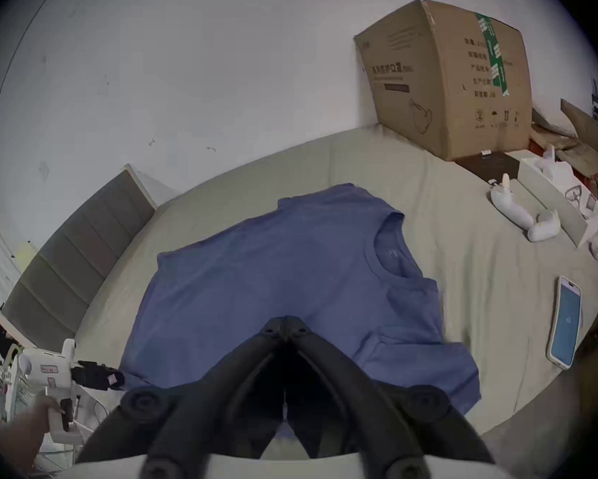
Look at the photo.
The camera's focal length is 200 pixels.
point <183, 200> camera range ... 0.998m
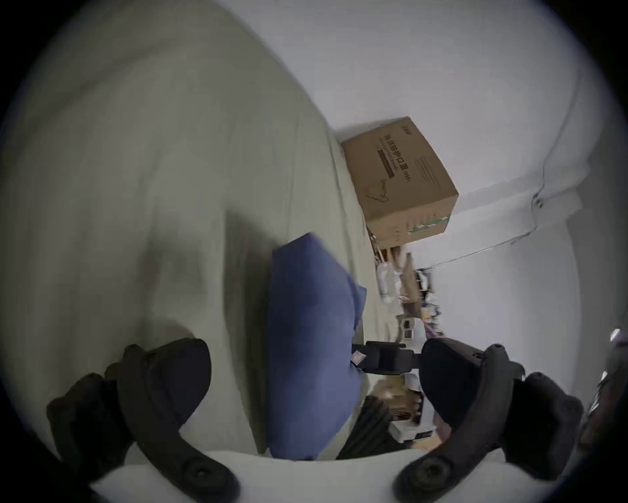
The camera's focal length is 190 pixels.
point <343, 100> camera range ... 0.807m
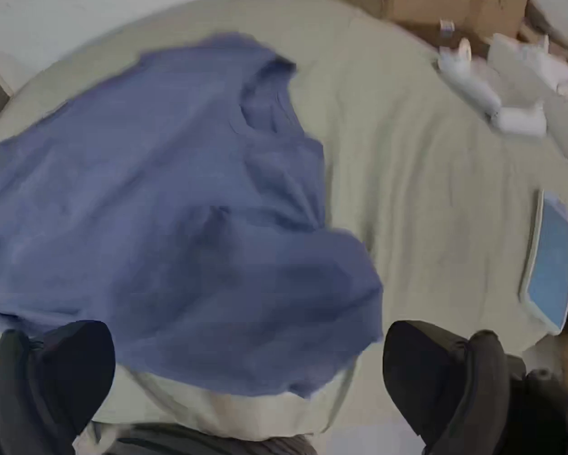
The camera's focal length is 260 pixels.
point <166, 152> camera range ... 0.255m
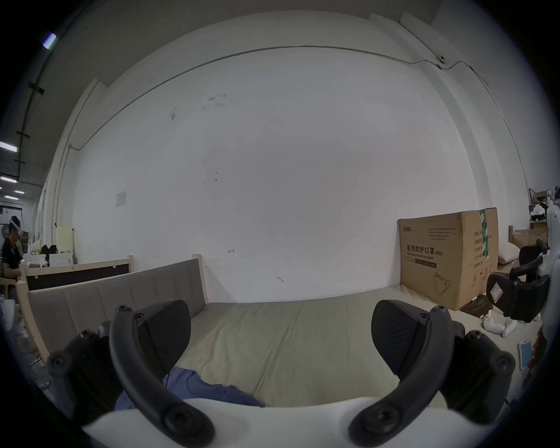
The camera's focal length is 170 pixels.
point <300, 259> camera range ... 1.113m
